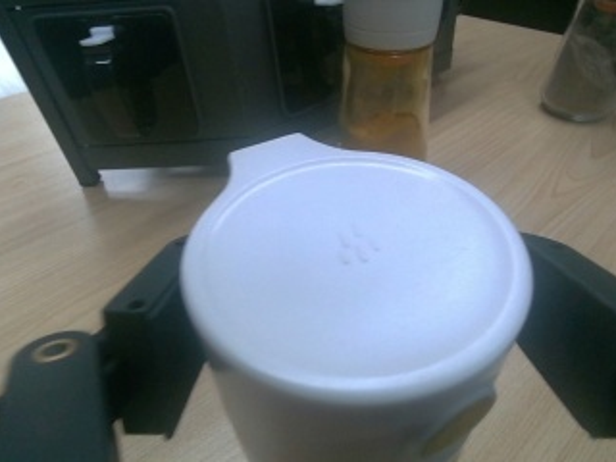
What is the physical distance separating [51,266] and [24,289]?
19 millimetres

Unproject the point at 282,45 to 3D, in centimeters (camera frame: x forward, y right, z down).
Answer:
(25.7, -1.6, -11.4)

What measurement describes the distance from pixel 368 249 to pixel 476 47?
510 mm

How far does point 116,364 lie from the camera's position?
0.069 m

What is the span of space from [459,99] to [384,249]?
35.9cm

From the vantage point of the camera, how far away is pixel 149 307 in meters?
0.070

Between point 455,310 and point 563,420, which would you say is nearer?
point 455,310

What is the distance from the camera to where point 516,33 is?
0.524m

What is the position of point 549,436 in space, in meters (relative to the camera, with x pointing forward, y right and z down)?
(0.154, 0.092, 0.078)

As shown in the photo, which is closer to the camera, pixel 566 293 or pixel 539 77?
pixel 566 293

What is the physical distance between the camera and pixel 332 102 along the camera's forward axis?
0.309 metres

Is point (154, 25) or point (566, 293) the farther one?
point (154, 25)

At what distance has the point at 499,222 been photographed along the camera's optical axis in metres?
0.078

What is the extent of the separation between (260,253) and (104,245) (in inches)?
8.45

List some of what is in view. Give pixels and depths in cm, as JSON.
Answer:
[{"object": "white-lidded jar", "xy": [357, 280], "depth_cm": 7.0}]

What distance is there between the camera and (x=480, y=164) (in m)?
0.300

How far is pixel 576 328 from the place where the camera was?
0.072 meters

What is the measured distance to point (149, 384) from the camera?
0.073 m
